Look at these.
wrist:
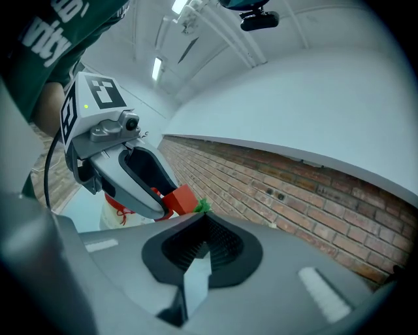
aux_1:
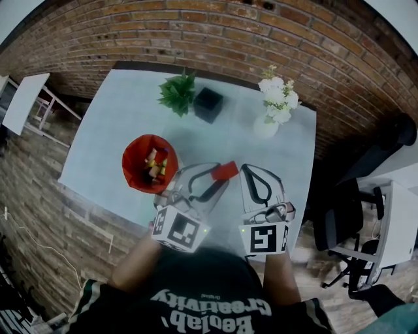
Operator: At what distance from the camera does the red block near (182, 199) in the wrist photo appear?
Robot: 0.4 ft.
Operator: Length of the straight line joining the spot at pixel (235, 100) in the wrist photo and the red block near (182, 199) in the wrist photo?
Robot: 3.9 ft.
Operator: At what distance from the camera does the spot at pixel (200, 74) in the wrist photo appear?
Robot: 6.7 ft.
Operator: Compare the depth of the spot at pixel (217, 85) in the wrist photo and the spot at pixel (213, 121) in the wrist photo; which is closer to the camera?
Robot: The spot at pixel (213, 121) in the wrist photo.
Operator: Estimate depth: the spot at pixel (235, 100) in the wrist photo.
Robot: 3.2 ft.
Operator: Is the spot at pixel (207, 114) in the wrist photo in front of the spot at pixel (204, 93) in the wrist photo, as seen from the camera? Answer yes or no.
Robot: Yes.
